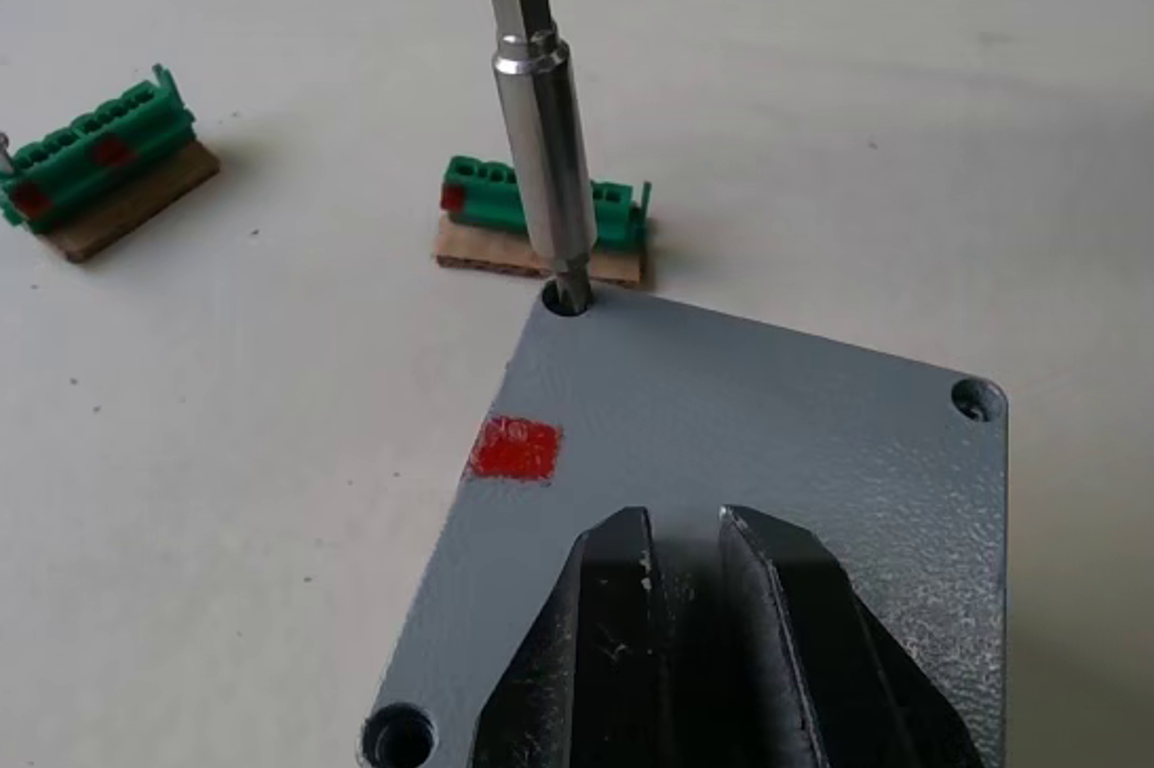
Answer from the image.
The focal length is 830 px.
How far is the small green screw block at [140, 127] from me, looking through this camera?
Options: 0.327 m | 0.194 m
0.194 m
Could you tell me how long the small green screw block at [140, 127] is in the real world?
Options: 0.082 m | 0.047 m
0.047 m
